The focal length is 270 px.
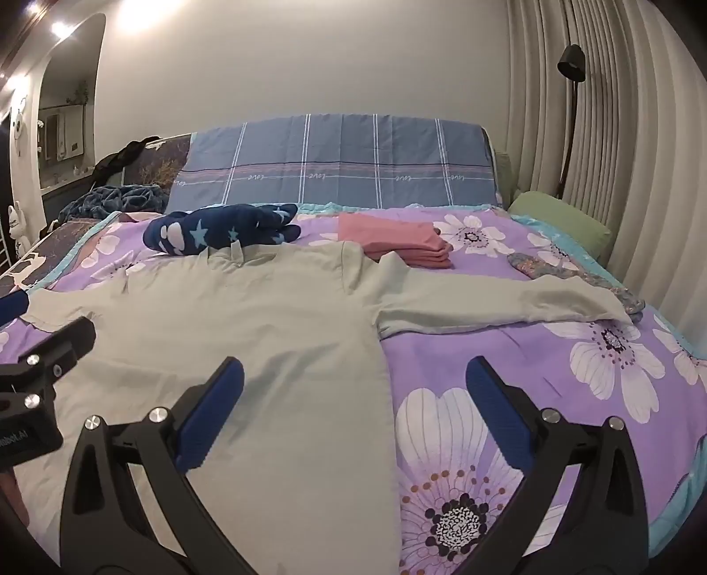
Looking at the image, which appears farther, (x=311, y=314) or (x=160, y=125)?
(x=160, y=125)

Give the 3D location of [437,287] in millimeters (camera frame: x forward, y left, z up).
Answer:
(382, -121, -11)

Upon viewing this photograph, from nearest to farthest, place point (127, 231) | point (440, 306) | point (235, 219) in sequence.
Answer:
1. point (440, 306)
2. point (235, 219)
3. point (127, 231)

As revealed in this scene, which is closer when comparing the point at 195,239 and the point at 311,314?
the point at 311,314

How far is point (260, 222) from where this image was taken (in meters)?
0.468

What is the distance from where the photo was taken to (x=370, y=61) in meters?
1.062

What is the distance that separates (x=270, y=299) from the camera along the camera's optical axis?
1.195 ft

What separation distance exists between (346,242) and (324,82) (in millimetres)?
1148

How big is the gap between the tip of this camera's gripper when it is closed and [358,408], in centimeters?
11.6

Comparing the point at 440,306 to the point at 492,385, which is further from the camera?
the point at 440,306

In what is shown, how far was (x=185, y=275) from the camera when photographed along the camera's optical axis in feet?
1.357

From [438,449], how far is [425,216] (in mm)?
687

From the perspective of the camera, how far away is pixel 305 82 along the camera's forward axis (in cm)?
108.8

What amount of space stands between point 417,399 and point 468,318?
0.423 ft

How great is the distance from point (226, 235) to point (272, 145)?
784 millimetres

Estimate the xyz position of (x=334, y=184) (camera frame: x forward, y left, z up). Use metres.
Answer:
(1.048, 0.081, 0.386)

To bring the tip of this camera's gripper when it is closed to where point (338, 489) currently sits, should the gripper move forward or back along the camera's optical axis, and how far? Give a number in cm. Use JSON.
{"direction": "forward", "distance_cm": 2.4}

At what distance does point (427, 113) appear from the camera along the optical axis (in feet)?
3.960

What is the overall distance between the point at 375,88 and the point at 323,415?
143.4 cm

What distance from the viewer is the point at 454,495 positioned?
14.4cm

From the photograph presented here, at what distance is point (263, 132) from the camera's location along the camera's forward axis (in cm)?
105.6

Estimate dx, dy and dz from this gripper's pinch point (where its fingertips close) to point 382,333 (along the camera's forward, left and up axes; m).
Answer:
(0.166, -0.030, -0.023)

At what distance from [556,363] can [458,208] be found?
0.939 m

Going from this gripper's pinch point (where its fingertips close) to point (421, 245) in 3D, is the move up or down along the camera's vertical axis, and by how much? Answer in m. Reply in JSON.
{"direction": "up", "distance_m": 0.094}

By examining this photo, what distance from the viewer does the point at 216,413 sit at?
0.081 meters

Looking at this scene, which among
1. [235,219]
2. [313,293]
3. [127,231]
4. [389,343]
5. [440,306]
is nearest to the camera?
[389,343]

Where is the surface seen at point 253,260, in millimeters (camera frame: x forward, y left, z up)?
(448, 175, 34)
